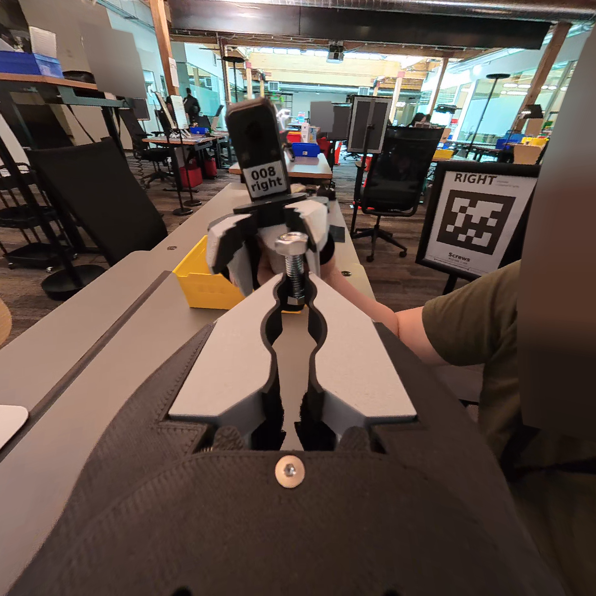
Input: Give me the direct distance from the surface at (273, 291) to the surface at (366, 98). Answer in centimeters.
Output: 200.1 cm
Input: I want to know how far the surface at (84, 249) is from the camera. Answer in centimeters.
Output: The surface at (84, 249) sits about 227.5 cm away.
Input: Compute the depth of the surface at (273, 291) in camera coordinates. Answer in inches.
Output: Around 4.5 in.
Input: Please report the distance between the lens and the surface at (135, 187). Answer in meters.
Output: That's 1.101 m.
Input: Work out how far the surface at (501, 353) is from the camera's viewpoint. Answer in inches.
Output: Roughly 13.0 in.
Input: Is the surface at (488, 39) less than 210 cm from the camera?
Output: No.
